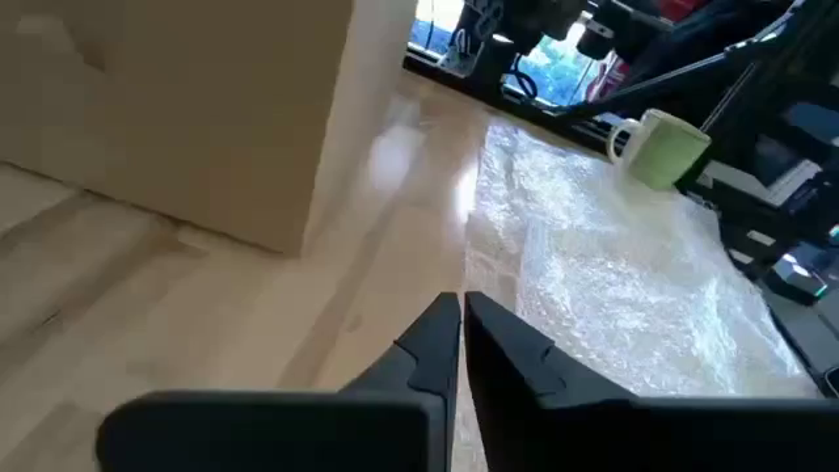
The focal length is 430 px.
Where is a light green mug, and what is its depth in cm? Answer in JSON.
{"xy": [665, 146], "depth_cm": 53.9}
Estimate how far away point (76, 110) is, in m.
0.221
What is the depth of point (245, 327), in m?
0.219
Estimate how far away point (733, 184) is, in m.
0.663
